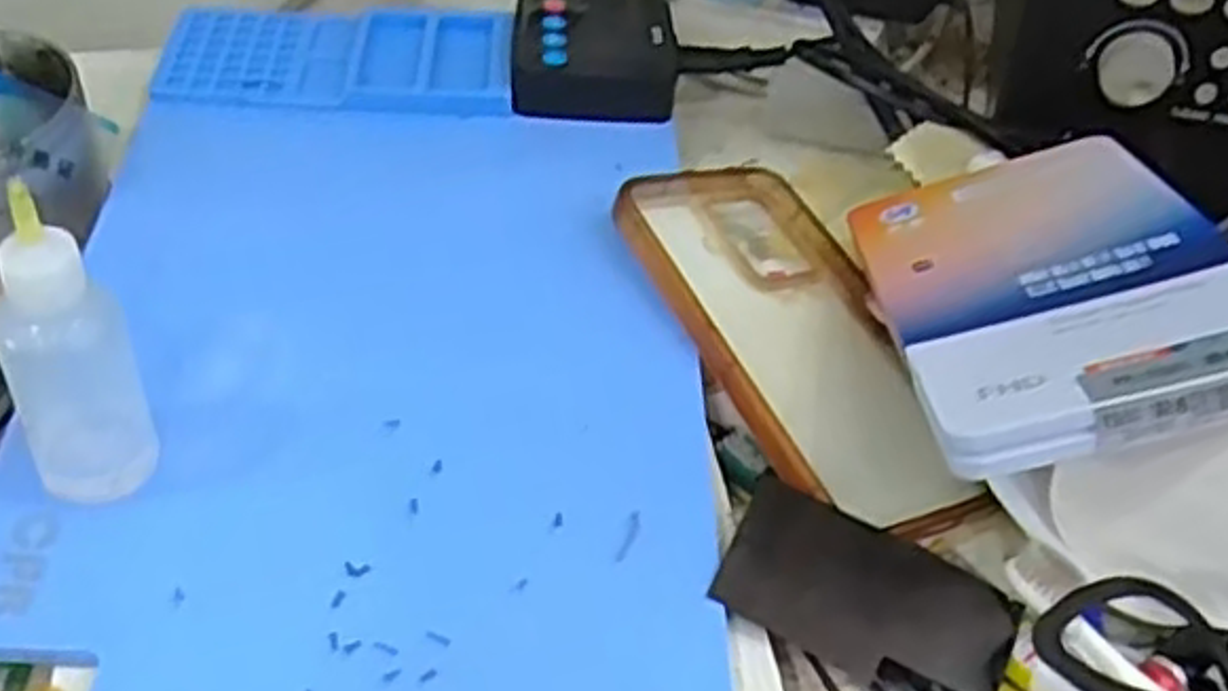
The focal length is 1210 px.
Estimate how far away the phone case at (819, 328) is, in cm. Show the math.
Edge pixels: (689, 171), (917, 537)
True span: about 15.4 cm
Span in the image = sqrt((917 - 689)^2 + (537 - 171)^2) = 431 px
Distance = focal length * true span / span in the image = 1210 * 15.4 / 431 = 43.2 cm
